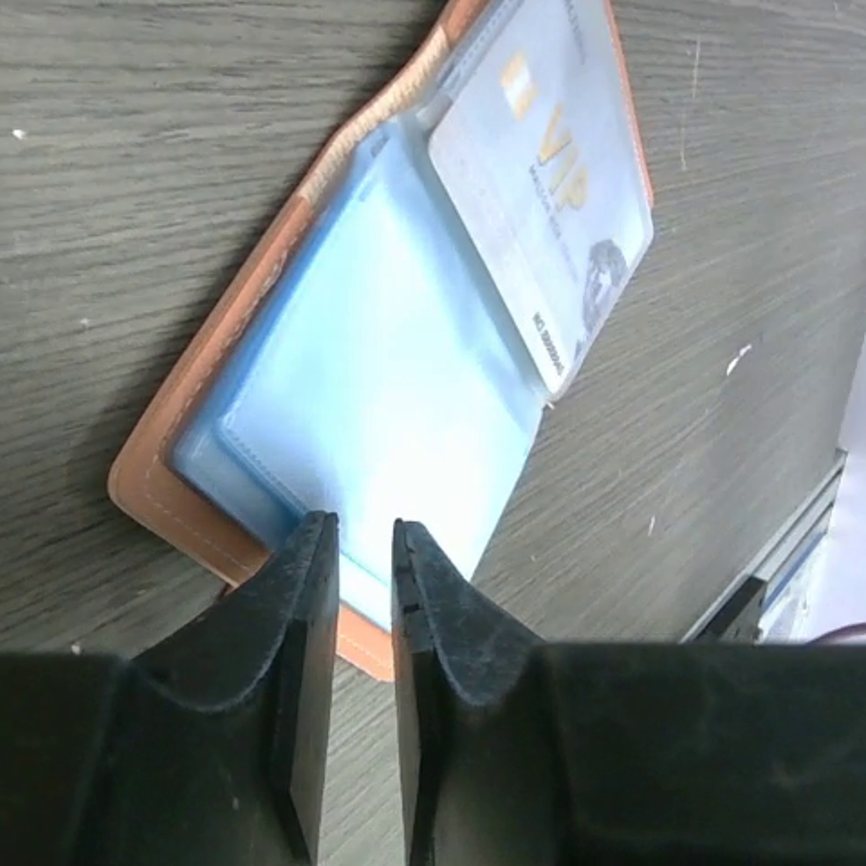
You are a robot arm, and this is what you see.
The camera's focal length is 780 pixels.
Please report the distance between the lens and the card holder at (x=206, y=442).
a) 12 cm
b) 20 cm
a
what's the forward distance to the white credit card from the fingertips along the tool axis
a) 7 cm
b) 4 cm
a
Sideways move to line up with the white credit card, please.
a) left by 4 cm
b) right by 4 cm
b
